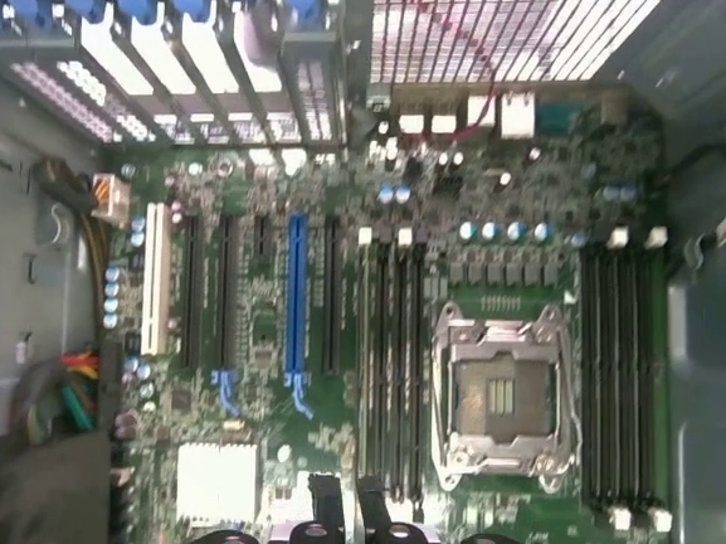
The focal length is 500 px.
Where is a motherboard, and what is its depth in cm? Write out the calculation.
Pixel: (430, 317)
Opposite edges: (127, 360), (665, 351)
Size in pixels = √((665 − 127)² + (360 − 351)²) = 538 px
Real size ≈ 30.4 cm
Distance = focal length × real size / size in pixels = 500 × 30.4 / 538 = 28.3 cm
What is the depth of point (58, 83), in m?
0.223
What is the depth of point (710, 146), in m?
0.238
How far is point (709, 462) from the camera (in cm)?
24.3
